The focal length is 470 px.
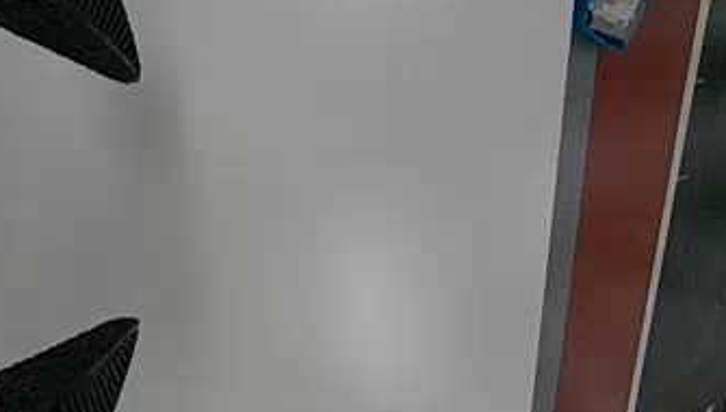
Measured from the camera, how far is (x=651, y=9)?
6.973 feet

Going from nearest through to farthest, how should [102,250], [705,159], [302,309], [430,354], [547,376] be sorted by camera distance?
1. [102,250]
2. [302,309]
3. [430,354]
4. [547,376]
5. [705,159]

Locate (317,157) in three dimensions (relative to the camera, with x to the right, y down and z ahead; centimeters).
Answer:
(-3.0, -3.2, 30.3)

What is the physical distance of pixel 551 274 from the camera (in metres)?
2.16

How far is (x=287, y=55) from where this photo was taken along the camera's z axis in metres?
0.27

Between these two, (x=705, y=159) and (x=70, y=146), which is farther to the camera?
(x=705, y=159)

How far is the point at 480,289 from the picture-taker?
43.8 centimetres

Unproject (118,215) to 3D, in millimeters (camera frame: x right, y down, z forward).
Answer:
(-129, 5, 236)

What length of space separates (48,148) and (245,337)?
16.2 centimetres

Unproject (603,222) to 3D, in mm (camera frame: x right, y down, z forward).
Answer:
(1132, 76, 2314)

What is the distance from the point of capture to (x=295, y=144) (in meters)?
0.29

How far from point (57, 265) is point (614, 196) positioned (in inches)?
97.92

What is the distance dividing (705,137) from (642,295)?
958mm

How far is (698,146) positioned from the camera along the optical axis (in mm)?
2755

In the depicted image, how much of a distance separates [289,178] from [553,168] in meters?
0.28

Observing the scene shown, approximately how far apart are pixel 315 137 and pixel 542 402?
2489 millimetres

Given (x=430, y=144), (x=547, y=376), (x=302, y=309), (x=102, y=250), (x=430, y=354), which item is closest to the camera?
(x=102, y=250)

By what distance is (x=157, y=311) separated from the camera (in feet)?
0.86

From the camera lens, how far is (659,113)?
7.852 feet

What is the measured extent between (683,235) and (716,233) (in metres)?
0.52

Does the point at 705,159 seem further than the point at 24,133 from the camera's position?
Yes

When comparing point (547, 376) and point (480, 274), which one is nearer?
point (480, 274)

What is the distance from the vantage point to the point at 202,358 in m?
0.28
